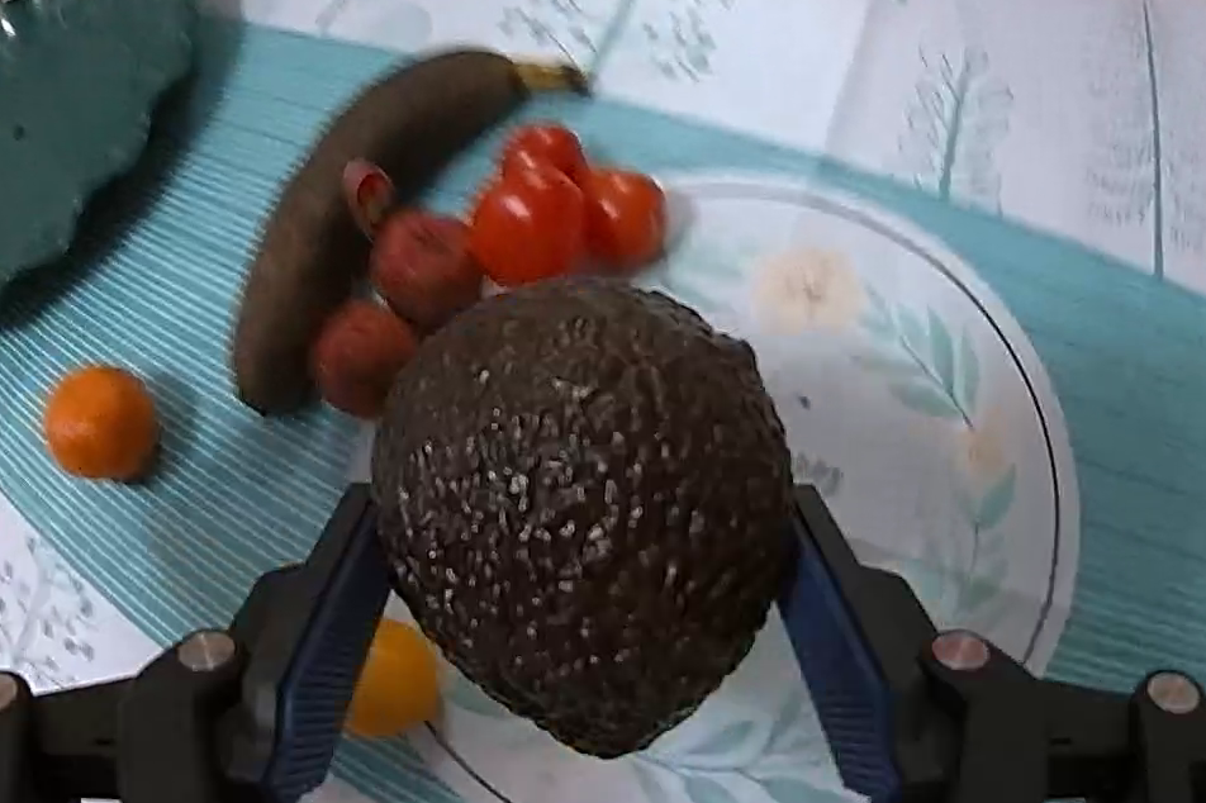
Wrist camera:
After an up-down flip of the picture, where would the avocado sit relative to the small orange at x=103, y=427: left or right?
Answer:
right
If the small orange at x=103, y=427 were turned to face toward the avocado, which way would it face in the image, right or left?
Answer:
right
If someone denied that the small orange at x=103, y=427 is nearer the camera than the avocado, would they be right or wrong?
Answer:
right
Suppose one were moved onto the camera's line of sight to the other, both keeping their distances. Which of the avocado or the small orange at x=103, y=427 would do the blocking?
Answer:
the avocado
